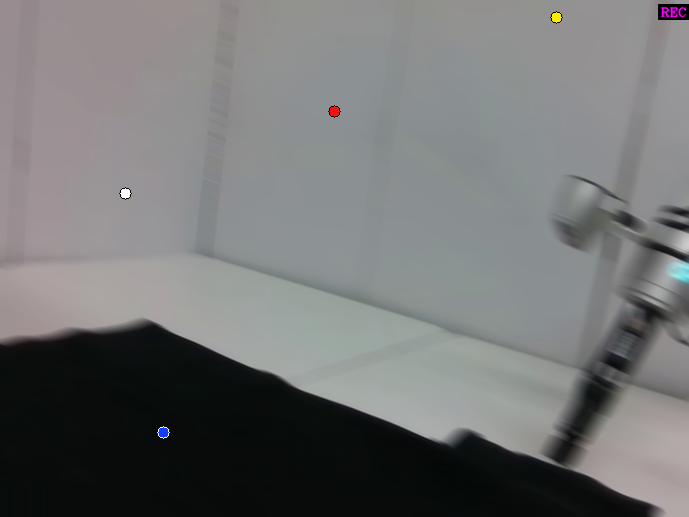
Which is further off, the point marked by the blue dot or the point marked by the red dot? The point marked by the red dot
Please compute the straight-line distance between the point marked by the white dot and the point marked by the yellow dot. 74.5 centimeters
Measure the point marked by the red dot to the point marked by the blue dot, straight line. 72.8 centimeters
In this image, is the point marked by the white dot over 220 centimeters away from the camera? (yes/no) No
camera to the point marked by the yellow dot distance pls 92.7 centimeters
